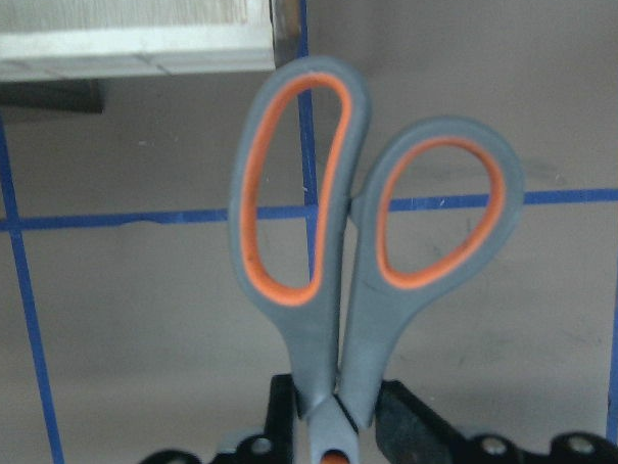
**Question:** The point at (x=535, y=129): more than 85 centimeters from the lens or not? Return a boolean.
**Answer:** False

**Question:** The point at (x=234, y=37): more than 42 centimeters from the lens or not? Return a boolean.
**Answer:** False

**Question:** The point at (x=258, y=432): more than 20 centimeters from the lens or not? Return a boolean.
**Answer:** False

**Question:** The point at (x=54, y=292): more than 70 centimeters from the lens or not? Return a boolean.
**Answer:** False

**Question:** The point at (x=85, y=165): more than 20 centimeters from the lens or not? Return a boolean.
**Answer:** True

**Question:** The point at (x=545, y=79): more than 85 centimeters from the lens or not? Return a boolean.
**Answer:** False

